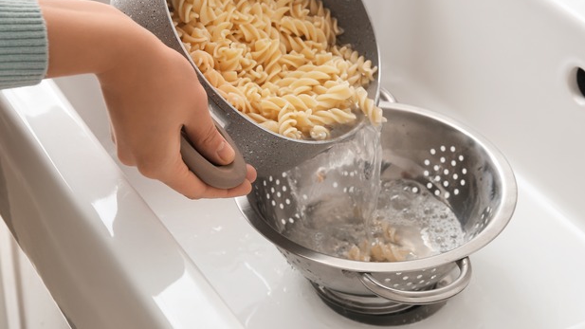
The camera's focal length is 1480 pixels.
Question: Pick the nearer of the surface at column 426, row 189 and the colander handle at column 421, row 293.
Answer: colander handle at column 421, row 293

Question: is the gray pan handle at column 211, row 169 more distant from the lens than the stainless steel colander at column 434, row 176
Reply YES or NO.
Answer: NO

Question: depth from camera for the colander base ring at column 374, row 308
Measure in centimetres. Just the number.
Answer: 119.8

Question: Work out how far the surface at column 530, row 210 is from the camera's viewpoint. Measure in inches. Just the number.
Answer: 51.9

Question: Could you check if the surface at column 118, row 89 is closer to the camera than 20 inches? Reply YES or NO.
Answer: NO

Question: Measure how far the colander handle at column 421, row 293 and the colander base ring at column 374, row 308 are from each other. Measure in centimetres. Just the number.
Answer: 11.7

